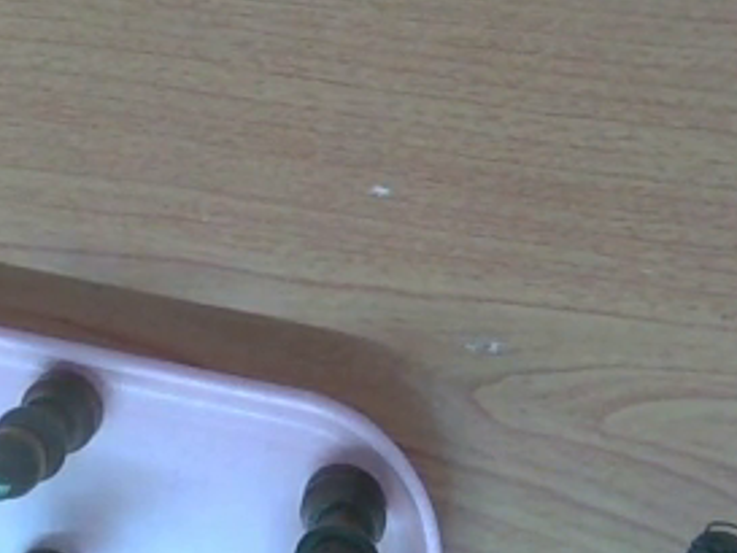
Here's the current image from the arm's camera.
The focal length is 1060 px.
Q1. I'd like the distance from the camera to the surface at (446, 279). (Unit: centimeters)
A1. 21.9cm

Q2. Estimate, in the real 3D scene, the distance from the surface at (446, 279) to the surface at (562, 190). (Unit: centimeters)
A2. 2.9cm

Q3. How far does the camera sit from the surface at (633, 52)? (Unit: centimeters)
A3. 21.0cm

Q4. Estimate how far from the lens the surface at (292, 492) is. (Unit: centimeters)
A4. 22.6cm

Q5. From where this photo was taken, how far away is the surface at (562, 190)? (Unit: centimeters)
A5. 21.5cm

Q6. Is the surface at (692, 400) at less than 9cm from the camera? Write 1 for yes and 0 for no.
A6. 0

